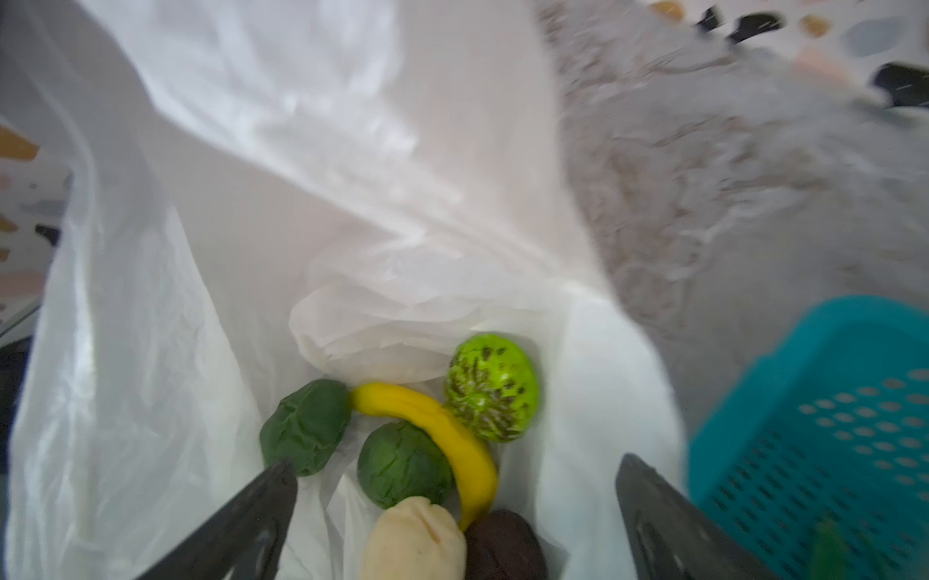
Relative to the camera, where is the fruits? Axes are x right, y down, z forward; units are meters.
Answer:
-0.038, 0.116, 0.227
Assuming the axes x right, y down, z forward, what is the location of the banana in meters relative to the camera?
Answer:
-0.016, 0.097, 0.242
